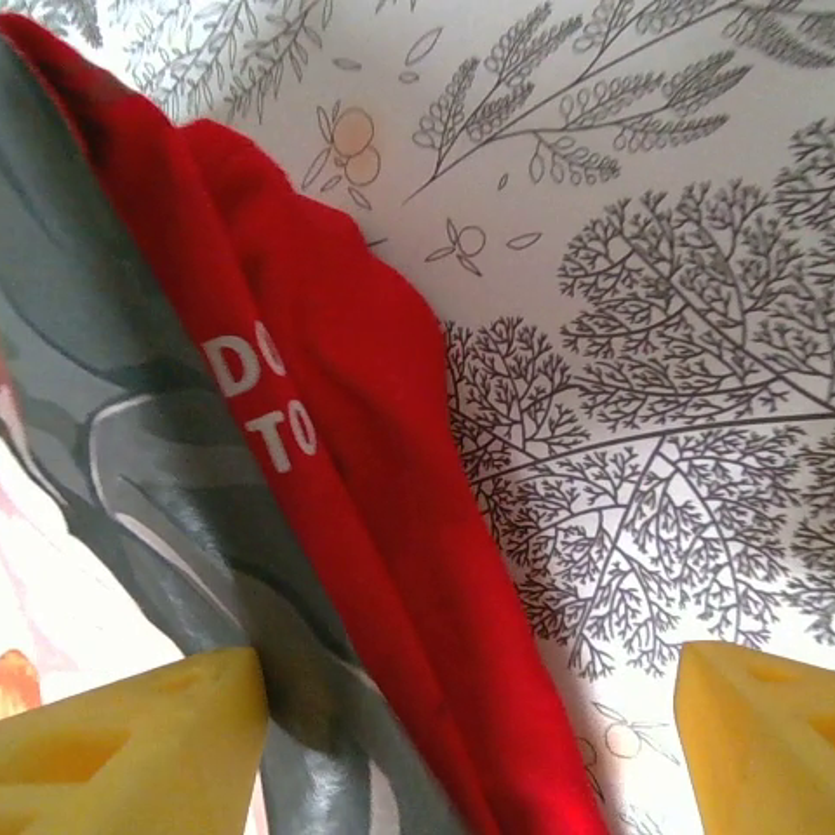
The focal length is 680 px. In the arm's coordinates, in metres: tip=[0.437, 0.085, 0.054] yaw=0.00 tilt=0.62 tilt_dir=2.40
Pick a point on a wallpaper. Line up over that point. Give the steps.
Wallpaper: pixel (703, 233)
Spot straight below the gripper: (563, 600)
Gap right in the picture ≈ 0.026 m
Gap up in the picture ≈ 0.065 m
Picture right, in the arm's axes = (cos(yaw), sin(yaw)) = (cos(0.00), sin(0.00)) = (1.000, 0.000)
Picture up, in the arm's axes = (-sin(yaw), cos(yaw)) = (0.000, 1.000)
Move = gap right * picture right + gap up * picture up = 0.026 * (1.000, 0.000) + 0.065 * (0.000, 1.000) = (0.026, 0.065) m
Target = tip + move = (0.437, 0.085) + (0.026, 0.065) = (0.463, 0.150) m
Distance to move = sqrt(0.026^2 + 0.065^2) = 0.070 m
Lined up to begin with (within 0.02 m)? 0.070 >= 0.02, so no
